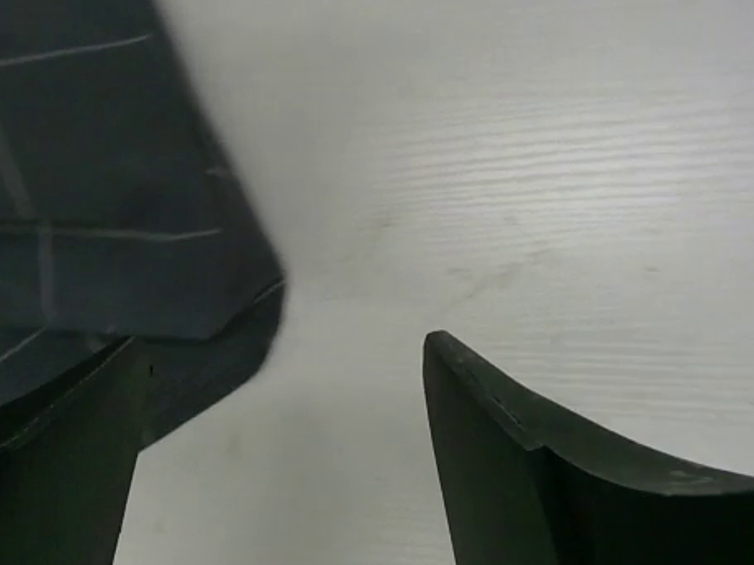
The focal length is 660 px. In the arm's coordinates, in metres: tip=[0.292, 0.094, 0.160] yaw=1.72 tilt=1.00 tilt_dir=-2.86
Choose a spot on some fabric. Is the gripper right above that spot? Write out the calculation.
Fabric: pixel (4, 174)
Spot straight below the gripper: (360, 341)
Gap right in the picture ≈ -0.139 m
Gap up in the picture ≈ 0.069 m
Picture right, in the arm's axes = (cos(yaw), sin(yaw)) = (cos(1.72), sin(1.72)) = (-0.149, 0.989)
Picture up, in the arm's axes = (-sin(yaw), cos(yaw)) = (-0.989, -0.149)
Move = gap right * picture right + gap up * picture up = -0.139 * (-0.149, 0.989) + 0.069 * (-0.989, -0.149) = (-0.048, -0.148) m
Target = tip + move = (0.292, 0.094) + (-0.048, -0.148) = (0.244, -0.054) m
Length of the move = sqrt((-0.048)^2 + (-0.148)^2) = 0.156 m
Lined up (within 0.02 m)? 0.156 >= 0.02, so no
